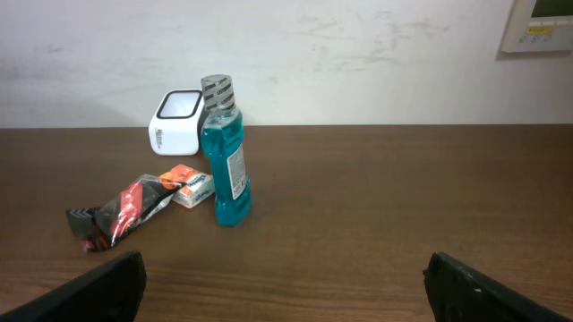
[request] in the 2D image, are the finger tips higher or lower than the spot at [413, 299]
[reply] Higher.
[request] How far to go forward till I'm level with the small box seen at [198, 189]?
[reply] ~0.266 meters.
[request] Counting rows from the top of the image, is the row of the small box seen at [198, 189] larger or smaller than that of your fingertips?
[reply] Smaller.
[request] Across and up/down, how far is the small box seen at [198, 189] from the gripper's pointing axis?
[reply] Left by 0.117 meters; down by 0.126 meters.
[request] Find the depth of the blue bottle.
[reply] ~0.298 meters.
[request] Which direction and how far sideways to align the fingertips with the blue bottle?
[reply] Left by 0.062 meters.
